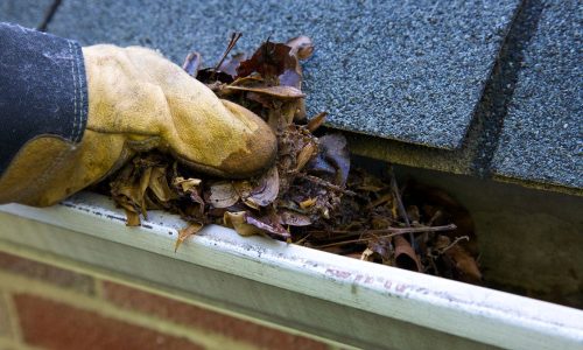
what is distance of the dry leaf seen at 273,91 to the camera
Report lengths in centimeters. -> Maybe 96.6cm.
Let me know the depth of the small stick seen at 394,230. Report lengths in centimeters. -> 95.8cm.
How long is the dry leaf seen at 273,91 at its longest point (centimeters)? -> Roughly 7.2cm.
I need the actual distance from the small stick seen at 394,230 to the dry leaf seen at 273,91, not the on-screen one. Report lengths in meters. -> Approximately 0.166m.
